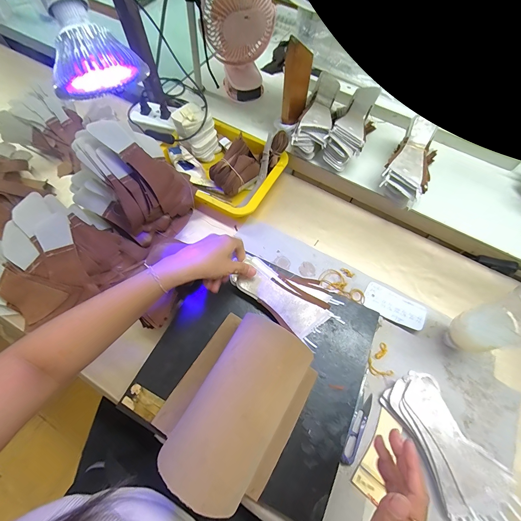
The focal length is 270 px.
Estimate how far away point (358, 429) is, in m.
0.392
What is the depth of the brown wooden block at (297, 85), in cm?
50.9
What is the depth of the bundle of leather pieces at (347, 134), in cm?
56.5
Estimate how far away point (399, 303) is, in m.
0.464
